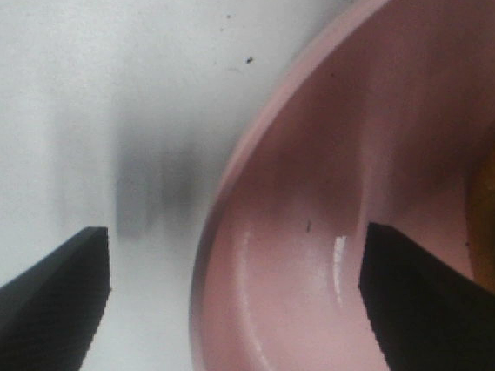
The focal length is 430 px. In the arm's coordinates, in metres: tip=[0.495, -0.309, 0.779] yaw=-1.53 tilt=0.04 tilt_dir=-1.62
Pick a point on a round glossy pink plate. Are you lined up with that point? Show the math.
Round glossy pink plate: at (376, 131)
Going straight down, the gripper lands at: (233, 232)
Error right in the picture ≈ 0.040 m
Error up in the picture ≈ 0.032 m
Picture right, in the arm's axes = (cos(yaw), sin(yaw)) = (cos(-1.53), sin(-1.53)) = (0.041, -0.999)
Picture up, in the arm's axes = (-sin(yaw), cos(yaw)) = (0.999, 0.041)
Move = error right × picture right + error up × picture up = 0.040 × (0.041, -0.999) + 0.032 × (0.999, 0.041) = (0.034, -0.039) m
Goal = tip + move = (0.495, -0.309) + (0.034, -0.039) = (0.529, -0.348) m
Distance to move = √(0.034² + (-0.039)²) = 0.052 m
Lined up (within 0.02 m)? 0.052 ≥ 0.02, so no
